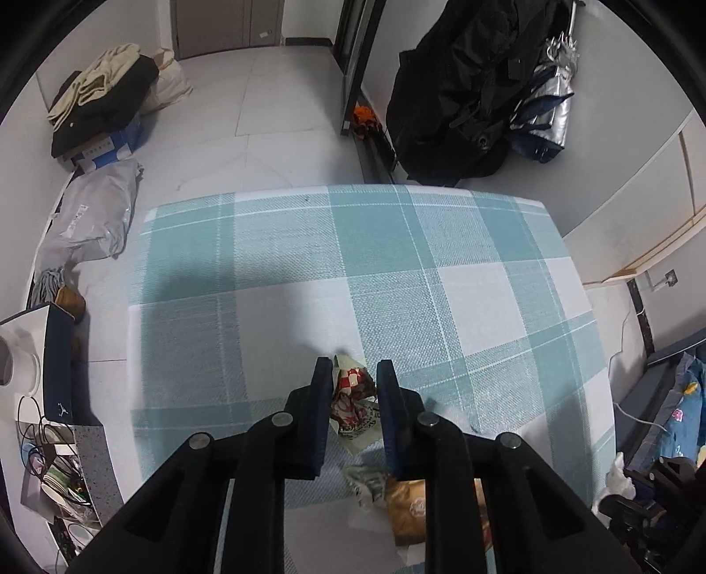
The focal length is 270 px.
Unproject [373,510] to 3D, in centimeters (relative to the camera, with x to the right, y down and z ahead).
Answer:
(1.3, 12.2, 12.4)

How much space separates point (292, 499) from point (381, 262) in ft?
0.55

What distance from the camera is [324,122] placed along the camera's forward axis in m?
0.90

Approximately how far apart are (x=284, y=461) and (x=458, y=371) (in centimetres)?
14.4

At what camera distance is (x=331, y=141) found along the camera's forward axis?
0.86m

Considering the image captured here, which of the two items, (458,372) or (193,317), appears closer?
(193,317)

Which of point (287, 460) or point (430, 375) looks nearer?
point (287, 460)

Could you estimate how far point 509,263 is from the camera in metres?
0.22

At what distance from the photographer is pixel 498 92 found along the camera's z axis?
0.24 meters

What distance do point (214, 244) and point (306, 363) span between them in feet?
0.34

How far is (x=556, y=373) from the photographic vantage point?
0.620 ft

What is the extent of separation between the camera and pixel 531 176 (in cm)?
33.3

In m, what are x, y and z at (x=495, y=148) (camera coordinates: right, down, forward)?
(0.209, -0.222, 0.310)

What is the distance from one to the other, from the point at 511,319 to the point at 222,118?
118.8 cm

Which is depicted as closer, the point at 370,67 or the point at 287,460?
the point at 287,460

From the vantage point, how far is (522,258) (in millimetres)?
225

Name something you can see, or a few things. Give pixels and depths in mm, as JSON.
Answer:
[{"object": "crumpled red-and-white snack wrapper", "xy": [353, 397], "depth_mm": 118}, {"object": "checked tablecloth", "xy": [309, 264], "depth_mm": 179}]

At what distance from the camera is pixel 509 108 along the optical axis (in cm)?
25.5
